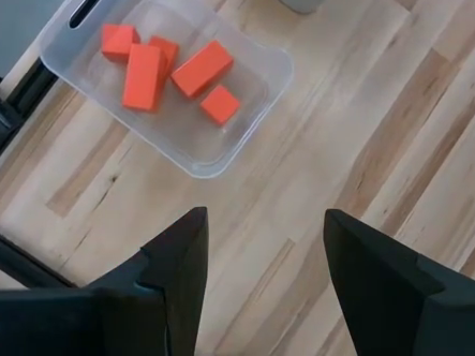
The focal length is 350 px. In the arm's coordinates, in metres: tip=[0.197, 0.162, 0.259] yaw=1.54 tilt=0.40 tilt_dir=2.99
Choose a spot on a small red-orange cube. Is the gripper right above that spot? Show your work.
Small red-orange cube: pixel (219, 104)
Where the gripper would land: (241, 196)
Offset right in the picture ≈ -0.024 m
Offset up in the picture ≈ 0.094 m
Picture right, in the arm's axes = (cos(yaw), sin(yaw)) = (cos(1.54), sin(1.54)) = (0.031, 1.000)
Picture up, in the arm's axes = (-sin(yaw), cos(yaw)) = (-1.000, 0.031)
Move = offset right * picture right + offset up * picture up = -0.024 * (0.031, 1.000) + 0.094 * (-1.000, 0.031) = (-0.095, -0.021) m
Goal = tip + move = (0.197, 0.162) + (-0.095, -0.021) = (0.102, 0.141) m
Distance to move = sqrt((-0.095)^2 + (-0.021)^2) = 0.097 m
Lined up (within 0.02 m)? 0.097 >= 0.02, so no
